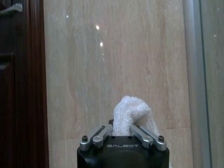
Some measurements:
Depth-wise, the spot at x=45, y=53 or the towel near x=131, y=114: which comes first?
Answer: The towel near x=131, y=114, I think.
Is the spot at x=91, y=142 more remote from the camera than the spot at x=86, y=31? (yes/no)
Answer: no
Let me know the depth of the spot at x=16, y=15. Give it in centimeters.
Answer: Looks like 46.5 cm.
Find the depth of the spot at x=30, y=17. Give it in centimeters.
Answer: The depth is 37.5 cm.
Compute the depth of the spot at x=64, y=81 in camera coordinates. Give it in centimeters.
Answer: Depth: 37.7 cm.
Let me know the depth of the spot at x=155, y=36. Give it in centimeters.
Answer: Close to 38.3 cm.
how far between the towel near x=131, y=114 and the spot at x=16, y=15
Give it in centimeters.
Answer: I'd say 57.0 cm.
